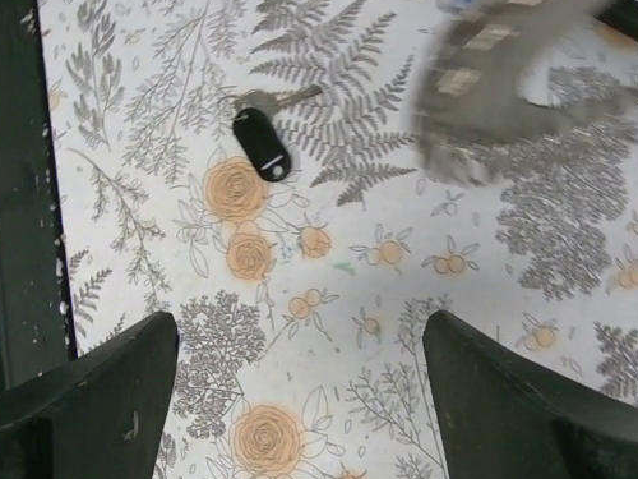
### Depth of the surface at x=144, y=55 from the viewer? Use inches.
14 inches.

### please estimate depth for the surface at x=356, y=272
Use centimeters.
32 centimeters.

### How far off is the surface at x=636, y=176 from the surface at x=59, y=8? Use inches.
14 inches.

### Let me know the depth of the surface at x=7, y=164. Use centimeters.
35 centimeters.

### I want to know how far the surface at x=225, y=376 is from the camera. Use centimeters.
32 centimeters.

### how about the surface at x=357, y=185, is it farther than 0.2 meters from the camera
Yes.

